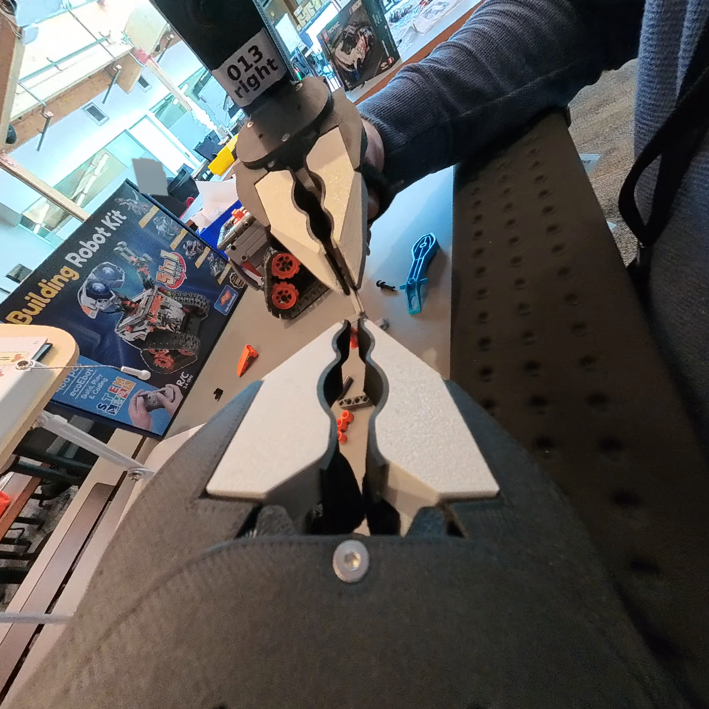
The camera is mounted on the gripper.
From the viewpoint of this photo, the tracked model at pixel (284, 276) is 371mm away.
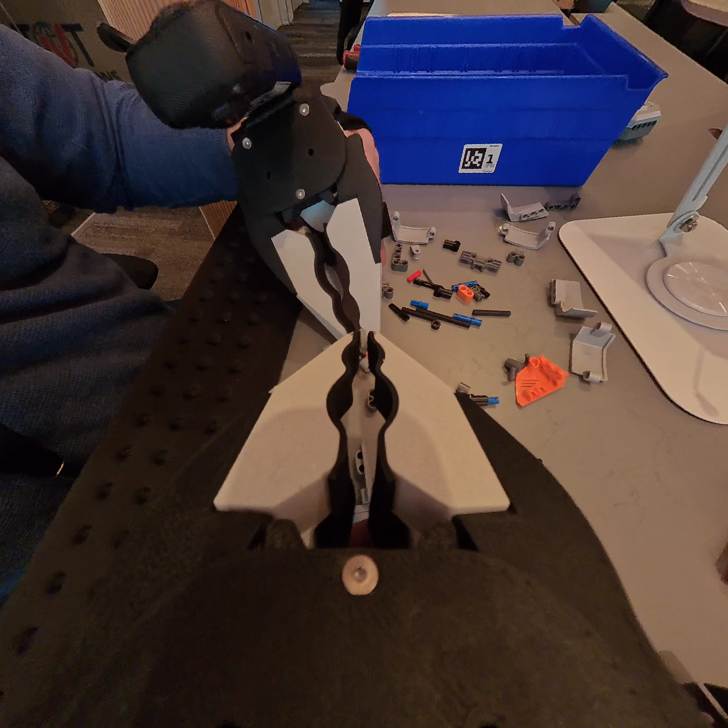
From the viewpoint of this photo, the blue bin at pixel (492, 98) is 288mm away.
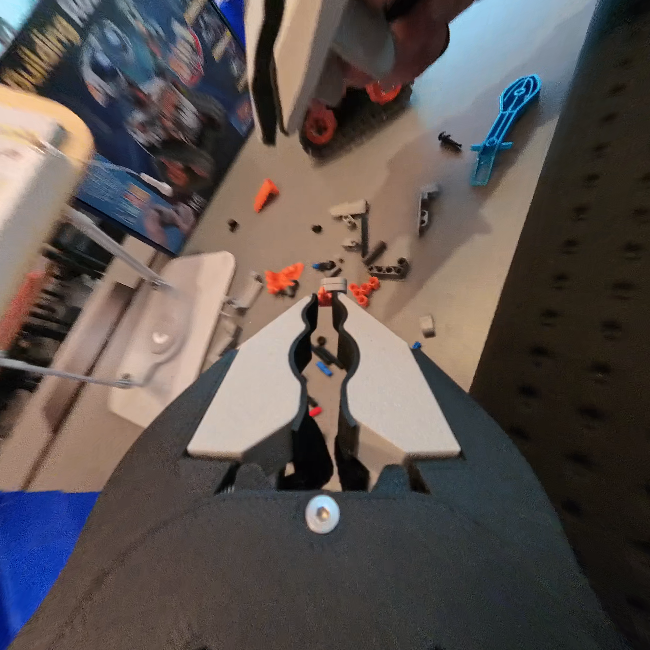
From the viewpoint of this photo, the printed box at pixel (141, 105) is 339mm away.
